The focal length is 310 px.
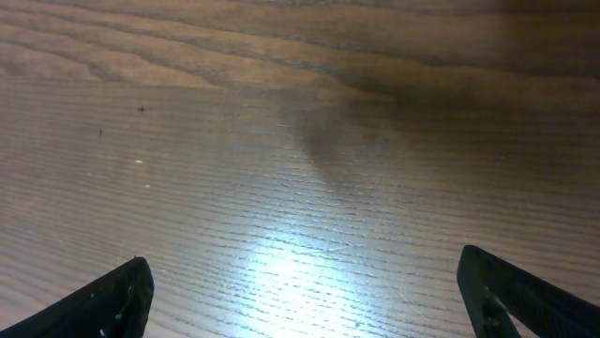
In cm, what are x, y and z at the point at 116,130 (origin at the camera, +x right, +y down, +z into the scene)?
(-12.6, -2.5, 21.0)

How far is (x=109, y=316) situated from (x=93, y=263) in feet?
0.583

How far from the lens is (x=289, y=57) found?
179mm

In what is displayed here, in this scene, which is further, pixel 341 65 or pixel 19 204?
pixel 19 204

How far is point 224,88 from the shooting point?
190mm

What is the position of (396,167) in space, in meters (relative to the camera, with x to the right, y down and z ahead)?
(0.054, 0.000, 0.166)

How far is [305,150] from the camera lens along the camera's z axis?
0.178 m

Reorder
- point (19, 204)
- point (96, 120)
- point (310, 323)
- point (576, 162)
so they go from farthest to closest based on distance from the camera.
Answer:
point (19, 204)
point (96, 120)
point (310, 323)
point (576, 162)

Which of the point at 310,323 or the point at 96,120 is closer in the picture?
the point at 310,323

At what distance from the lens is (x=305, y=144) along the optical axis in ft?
0.585

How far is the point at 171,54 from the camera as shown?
198 mm

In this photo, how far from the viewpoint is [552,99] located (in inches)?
5.81

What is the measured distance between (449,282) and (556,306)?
11.0cm

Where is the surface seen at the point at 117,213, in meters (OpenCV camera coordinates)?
(-0.126, 0.032, 0.212)

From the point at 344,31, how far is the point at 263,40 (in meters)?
0.048

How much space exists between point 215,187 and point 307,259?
0.238 ft

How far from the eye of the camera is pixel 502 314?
0.261 ft

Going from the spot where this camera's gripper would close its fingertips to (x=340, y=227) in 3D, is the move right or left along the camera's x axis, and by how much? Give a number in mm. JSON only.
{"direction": "right", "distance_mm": 25}

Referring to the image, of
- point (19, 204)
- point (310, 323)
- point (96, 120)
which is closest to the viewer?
point (310, 323)

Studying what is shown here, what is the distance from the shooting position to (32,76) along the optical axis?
22.8cm

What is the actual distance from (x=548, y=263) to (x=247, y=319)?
0.554 ft

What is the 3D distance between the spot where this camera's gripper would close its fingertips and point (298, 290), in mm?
95

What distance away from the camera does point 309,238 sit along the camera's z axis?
0.179 meters

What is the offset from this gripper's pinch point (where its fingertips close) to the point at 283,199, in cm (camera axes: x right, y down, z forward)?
(-0.8, -1.6, 8.8)

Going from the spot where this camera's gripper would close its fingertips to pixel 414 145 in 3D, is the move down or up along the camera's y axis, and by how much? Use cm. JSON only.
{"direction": "up", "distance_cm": 4.6}

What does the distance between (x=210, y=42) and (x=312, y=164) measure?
0.101m

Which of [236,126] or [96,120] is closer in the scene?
[236,126]
